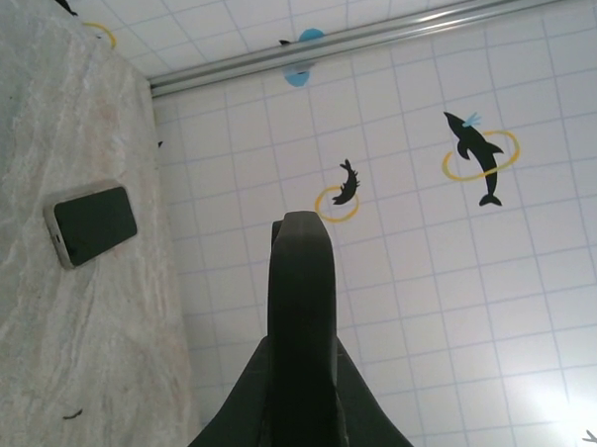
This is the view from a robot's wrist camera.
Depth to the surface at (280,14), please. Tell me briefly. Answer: From where the picture was taken, the surface at (280,14) is about 0.621 metres away.
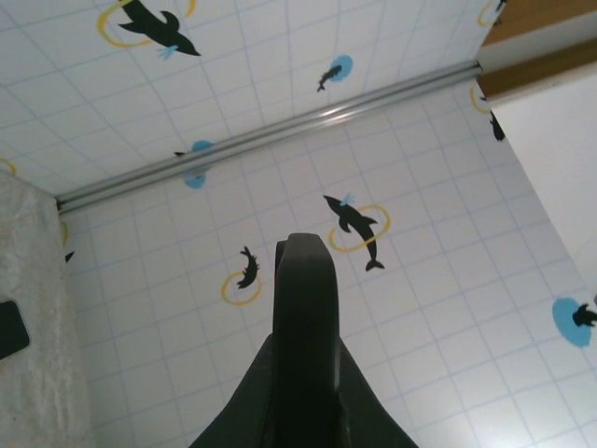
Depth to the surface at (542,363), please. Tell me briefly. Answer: From where the picture was taken, the surface at (542,363) is about 0.680 metres away.
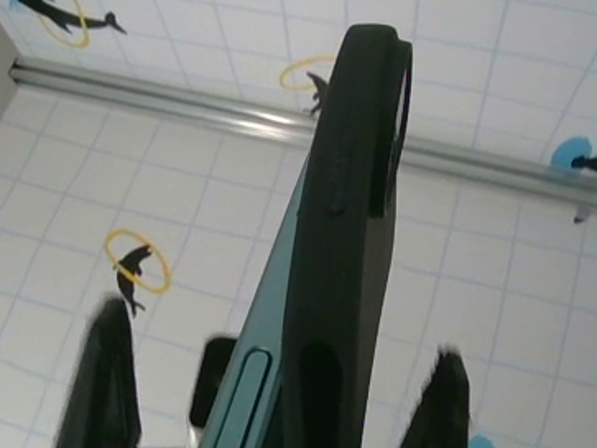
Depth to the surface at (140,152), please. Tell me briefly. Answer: From where the picture was taken, the surface at (140,152) is about 0.913 metres away.
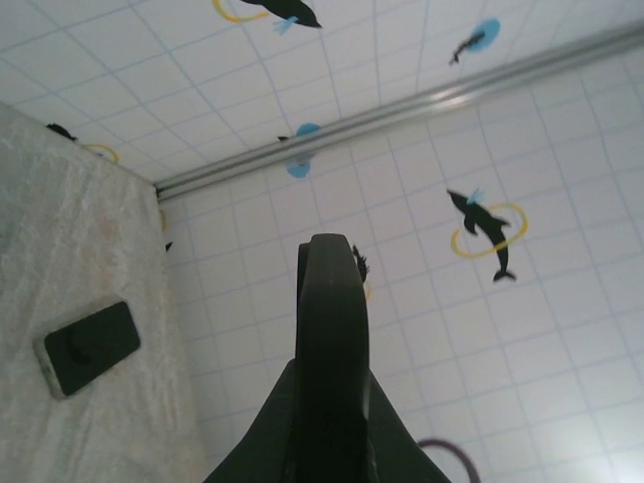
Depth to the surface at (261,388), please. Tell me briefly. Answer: From where the picture was taken, the surface at (261,388) is about 0.708 metres away.
